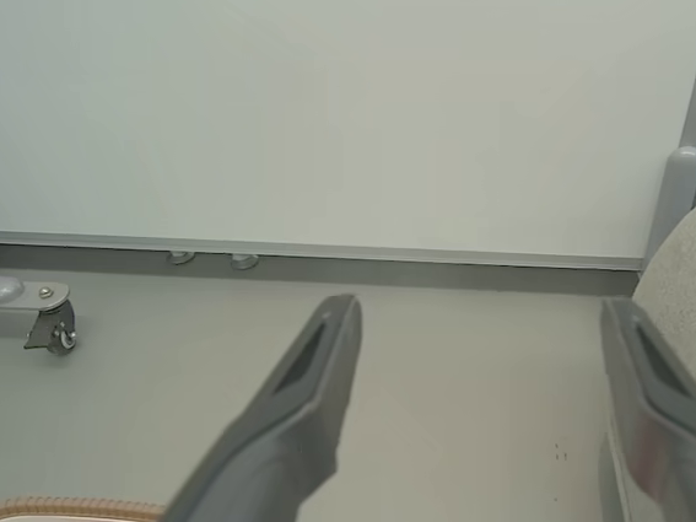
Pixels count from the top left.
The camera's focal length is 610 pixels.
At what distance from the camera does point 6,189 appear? 84.3 centimetres
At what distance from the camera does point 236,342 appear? 78.5 centimetres
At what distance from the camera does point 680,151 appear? 61.0 centimetres
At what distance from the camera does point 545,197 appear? 68.9 centimetres
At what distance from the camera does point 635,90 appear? 59.3 centimetres
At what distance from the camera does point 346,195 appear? 74.4 centimetres
